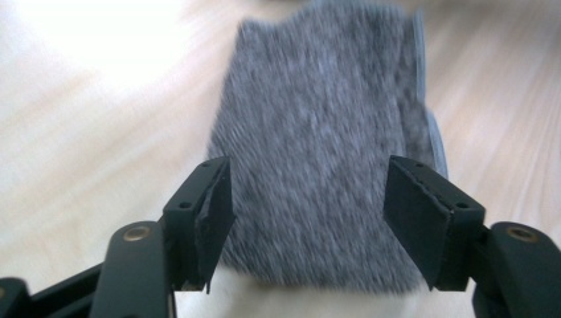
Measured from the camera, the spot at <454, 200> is 0.07 m away.
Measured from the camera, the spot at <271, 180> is 0.14 m away.
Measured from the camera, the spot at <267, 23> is 0.20 m away.
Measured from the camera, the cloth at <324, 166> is 0.15 m away.
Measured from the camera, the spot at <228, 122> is 0.16 m away.
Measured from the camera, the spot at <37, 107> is 0.16 m away.
